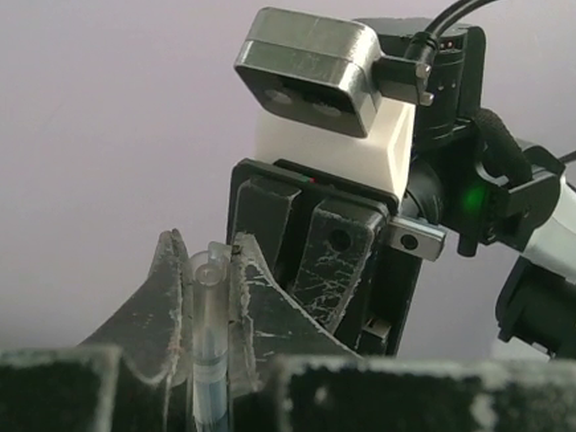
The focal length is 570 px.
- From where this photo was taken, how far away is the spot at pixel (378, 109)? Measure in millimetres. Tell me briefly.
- Roughly 188 mm from the viewpoint.
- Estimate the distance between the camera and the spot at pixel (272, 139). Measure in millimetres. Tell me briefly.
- The depth is 201 mm.
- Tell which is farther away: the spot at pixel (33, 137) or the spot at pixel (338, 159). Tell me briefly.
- The spot at pixel (33, 137) is further away.
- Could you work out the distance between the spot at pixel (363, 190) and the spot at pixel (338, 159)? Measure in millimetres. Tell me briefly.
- That's roughly 13 mm.
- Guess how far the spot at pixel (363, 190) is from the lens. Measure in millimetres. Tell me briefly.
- Its depth is about 192 mm.
